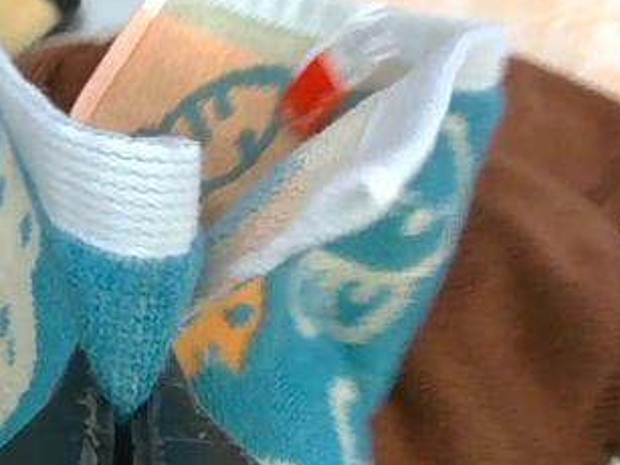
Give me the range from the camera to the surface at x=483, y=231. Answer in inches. ~9.6in
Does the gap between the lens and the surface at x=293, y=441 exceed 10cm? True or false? True
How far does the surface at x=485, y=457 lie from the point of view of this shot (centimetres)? ~24.4cm
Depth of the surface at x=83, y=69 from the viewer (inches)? ~10.4in
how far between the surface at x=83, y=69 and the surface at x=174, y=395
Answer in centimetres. ~17.6cm
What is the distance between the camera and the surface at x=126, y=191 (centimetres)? ~10.1cm
